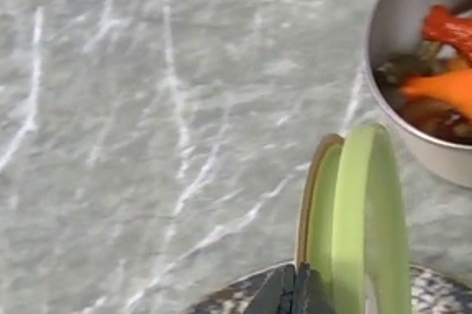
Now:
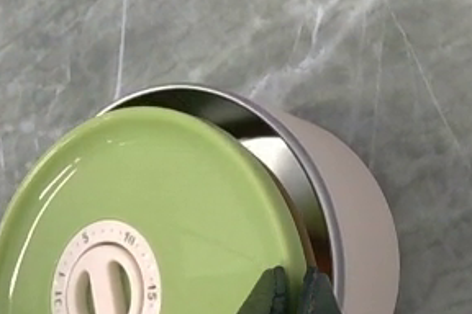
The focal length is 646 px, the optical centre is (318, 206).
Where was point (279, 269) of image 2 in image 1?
moved
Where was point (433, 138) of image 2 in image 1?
out of view
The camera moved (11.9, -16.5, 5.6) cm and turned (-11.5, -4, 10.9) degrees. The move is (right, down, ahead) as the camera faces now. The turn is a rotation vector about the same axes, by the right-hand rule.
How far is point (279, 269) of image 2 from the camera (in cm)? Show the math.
In image 1: it moved, so can't triangulate
Depth ~ 14.6 cm
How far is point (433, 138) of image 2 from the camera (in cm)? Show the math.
In image 1: out of view, so can't triangulate
Depth ~ 22.7 cm
